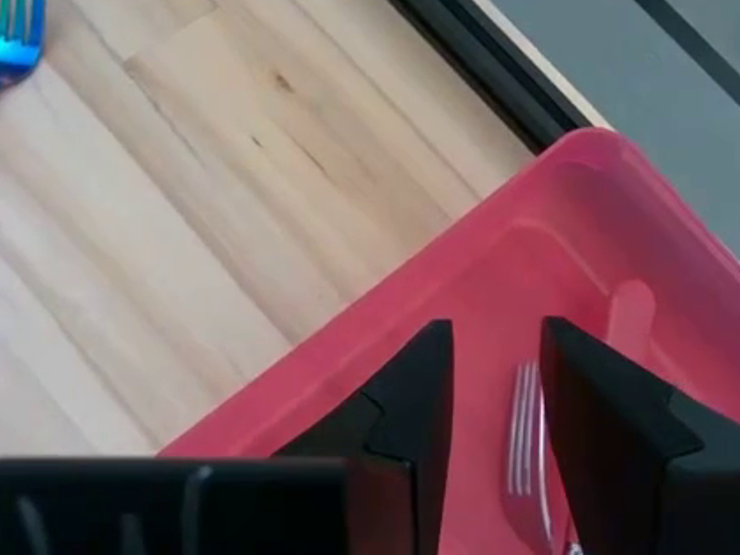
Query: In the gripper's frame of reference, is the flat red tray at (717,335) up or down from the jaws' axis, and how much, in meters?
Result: The up/down move of the end effector in its own frame that lines it up with the flat red tray at (717,335) is 0.053 m down.
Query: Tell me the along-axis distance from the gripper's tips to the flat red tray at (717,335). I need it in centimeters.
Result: About 9.4 cm along the axis.
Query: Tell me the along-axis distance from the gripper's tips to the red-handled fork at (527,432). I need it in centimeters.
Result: About 8.6 cm along the axis.
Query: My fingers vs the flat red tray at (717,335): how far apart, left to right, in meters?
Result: Just about 0.091 m to the right.
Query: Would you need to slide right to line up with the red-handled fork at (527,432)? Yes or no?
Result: yes
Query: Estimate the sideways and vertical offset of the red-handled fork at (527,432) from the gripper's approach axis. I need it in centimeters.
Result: Move the gripper 2.0 cm to the right and 9.2 cm down.
